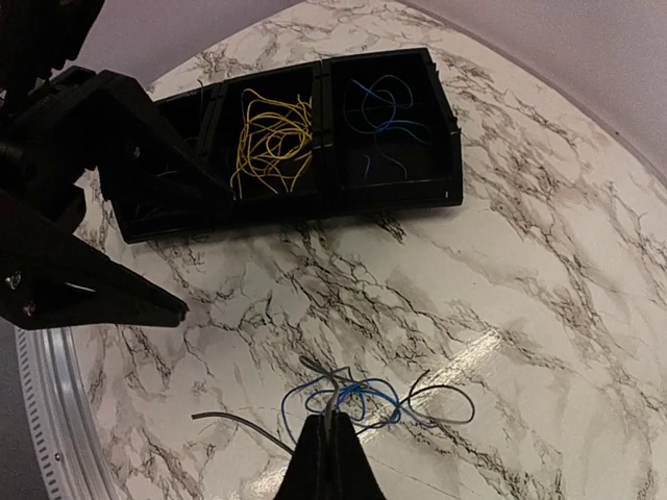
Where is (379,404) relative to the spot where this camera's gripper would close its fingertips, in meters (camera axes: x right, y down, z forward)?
(0.044, 0.077, 0.179)

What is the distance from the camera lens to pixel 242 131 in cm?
38.1

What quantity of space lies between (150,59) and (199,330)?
58.1 centimetres

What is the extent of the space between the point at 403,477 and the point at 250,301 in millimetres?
211

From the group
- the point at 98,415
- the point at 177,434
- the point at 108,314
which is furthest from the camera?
the point at 98,415

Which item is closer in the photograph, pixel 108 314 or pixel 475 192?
pixel 108 314

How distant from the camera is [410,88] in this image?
386 mm

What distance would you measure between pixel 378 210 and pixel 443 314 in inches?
4.31

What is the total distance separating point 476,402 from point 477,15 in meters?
0.556

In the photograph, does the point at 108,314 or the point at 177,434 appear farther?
the point at 177,434

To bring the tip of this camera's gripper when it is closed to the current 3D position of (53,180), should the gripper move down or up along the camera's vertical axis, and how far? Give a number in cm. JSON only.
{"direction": "up", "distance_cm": 8.0}

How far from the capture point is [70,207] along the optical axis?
0.449ft

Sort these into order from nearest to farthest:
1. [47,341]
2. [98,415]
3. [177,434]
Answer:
[177,434] < [98,415] < [47,341]

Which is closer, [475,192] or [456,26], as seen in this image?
[475,192]

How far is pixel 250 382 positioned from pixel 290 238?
0.481 ft

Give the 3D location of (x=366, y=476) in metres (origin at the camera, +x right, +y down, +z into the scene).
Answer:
(0.008, 0.047, 0.063)

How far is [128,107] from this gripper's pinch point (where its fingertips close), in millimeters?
143

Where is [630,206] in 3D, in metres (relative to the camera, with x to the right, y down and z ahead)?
(0.340, -0.045, 0.299)

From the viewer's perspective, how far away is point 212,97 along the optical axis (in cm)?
37.5

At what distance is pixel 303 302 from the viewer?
32.7cm

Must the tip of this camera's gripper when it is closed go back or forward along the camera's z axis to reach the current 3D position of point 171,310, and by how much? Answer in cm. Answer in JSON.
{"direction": "forward", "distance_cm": 2.0}

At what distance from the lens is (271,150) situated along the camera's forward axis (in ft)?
1.284

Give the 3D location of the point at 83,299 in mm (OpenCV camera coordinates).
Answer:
(-91, 20, 114)

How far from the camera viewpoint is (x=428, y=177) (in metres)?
0.359

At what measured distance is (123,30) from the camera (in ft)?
1.731

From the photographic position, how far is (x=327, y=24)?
0.551m

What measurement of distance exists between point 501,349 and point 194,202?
262 millimetres
